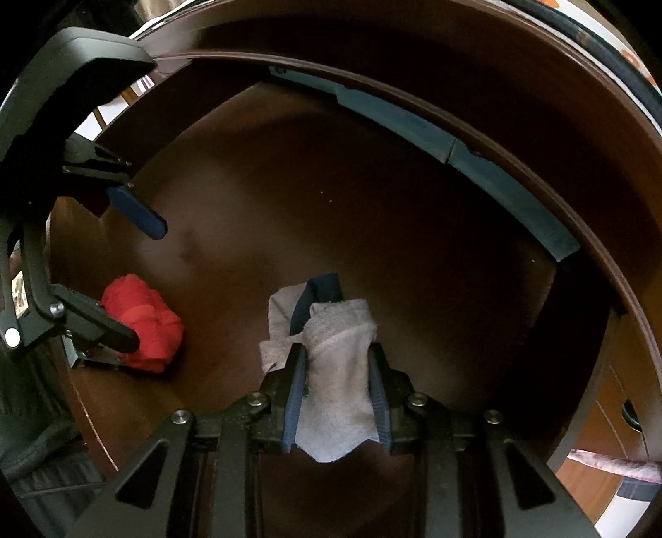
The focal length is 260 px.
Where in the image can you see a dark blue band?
(316,295)

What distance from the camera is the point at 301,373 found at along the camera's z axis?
101 mm

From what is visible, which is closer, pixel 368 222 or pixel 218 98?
pixel 368 222

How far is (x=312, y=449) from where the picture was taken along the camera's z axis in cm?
9.9

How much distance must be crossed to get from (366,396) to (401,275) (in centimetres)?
9.5

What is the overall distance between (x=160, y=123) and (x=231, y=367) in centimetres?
31.0

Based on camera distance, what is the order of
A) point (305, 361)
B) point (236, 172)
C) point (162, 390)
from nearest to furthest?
1. point (305, 361)
2. point (162, 390)
3. point (236, 172)

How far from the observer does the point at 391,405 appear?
75mm

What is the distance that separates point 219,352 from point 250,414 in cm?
11.5

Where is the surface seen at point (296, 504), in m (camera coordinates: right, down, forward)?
(-0.026, 0.159, 0.134)

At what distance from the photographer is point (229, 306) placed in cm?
17.7

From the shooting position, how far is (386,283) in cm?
17.2

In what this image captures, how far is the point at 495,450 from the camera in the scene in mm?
49

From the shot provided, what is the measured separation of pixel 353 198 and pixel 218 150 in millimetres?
164

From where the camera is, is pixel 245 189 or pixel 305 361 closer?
pixel 305 361

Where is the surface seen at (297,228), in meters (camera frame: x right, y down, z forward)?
(-0.027, -0.043, 0.191)

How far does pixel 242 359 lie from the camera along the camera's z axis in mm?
164

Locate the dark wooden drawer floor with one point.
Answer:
[331,207]

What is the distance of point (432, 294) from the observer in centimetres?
16.7
